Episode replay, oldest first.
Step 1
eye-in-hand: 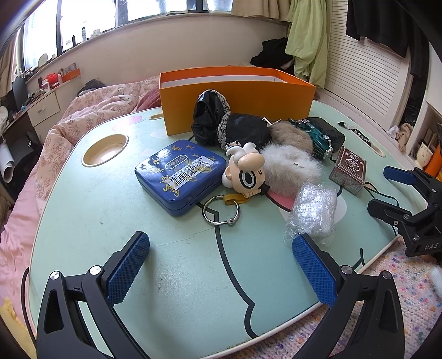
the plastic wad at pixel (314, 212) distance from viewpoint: 10 cm.
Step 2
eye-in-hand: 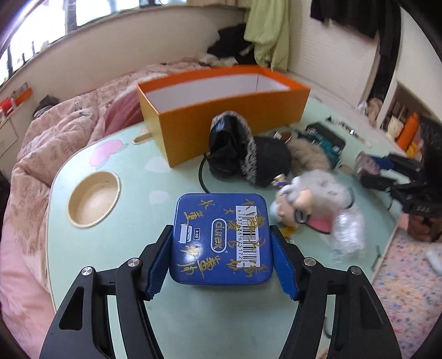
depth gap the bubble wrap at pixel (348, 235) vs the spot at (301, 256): 3 cm.
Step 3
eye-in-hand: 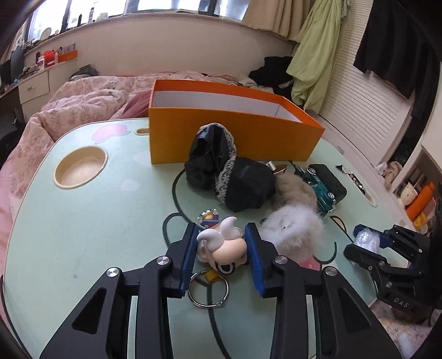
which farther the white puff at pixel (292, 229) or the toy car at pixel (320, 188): The toy car.
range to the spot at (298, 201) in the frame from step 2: 11 cm.
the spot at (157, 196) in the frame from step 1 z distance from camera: 12 cm.
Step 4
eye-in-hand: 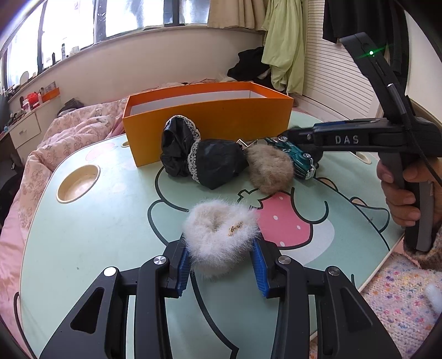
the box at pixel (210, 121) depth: 19 cm.
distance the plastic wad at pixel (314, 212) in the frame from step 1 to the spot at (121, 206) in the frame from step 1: 15 cm.
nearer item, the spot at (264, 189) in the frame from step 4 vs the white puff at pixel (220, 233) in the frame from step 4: The white puff at pixel (220, 233) in the frame from step 4.
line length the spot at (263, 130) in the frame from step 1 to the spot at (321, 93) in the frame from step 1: 118 cm.
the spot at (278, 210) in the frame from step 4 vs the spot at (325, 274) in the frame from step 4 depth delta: 8 cm.
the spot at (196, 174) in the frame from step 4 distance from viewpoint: 15 cm.
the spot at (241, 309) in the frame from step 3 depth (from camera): 9 cm.
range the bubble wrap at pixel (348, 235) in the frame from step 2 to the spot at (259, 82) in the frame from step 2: 32 cm.
